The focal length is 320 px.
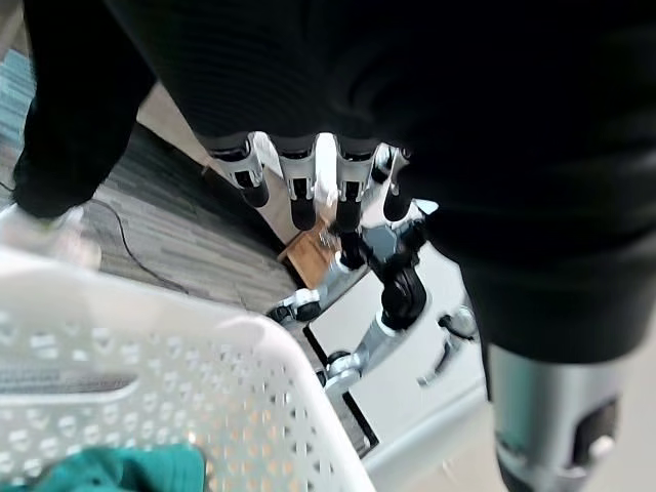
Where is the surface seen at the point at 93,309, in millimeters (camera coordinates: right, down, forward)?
(-107, 20, 143)

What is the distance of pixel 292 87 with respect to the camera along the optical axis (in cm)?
6.8

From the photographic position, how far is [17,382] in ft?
0.455

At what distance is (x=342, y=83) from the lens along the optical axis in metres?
0.060

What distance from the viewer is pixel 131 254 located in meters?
0.991

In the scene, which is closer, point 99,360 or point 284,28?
point 284,28

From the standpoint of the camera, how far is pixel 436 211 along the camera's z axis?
6.7 cm

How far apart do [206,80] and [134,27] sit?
0.58 inches

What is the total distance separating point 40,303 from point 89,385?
5.1cm

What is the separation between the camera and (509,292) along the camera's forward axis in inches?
2.40

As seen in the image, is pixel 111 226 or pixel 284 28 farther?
pixel 111 226

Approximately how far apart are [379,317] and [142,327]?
549mm

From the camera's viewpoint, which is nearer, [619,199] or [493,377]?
[619,199]

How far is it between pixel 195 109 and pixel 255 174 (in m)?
0.076

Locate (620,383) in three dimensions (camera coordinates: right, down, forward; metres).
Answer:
(0.059, 0.025, 0.067)

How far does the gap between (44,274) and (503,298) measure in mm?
163

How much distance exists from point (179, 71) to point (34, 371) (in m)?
0.151

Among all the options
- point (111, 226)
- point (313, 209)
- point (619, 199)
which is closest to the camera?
point (619, 199)

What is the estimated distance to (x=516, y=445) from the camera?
0.248ft

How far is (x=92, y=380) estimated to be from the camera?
15.9 centimetres

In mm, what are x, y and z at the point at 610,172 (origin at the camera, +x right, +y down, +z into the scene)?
(41, -14, 48)

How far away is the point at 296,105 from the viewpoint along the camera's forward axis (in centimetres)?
7.3

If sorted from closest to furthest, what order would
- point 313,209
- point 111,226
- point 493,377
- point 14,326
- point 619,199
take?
1. point 619,199
2. point 493,377
3. point 14,326
4. point 313,209
5. point 111,226
